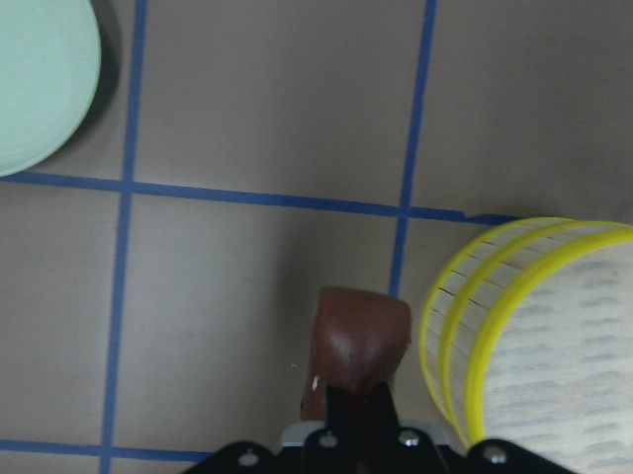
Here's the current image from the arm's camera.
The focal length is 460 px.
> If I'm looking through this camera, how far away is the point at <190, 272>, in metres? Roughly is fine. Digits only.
0.40
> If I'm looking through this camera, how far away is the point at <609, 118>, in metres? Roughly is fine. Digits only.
0.41
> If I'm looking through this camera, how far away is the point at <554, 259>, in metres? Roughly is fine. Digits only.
0.29
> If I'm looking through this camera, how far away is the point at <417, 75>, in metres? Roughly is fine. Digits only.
0.40
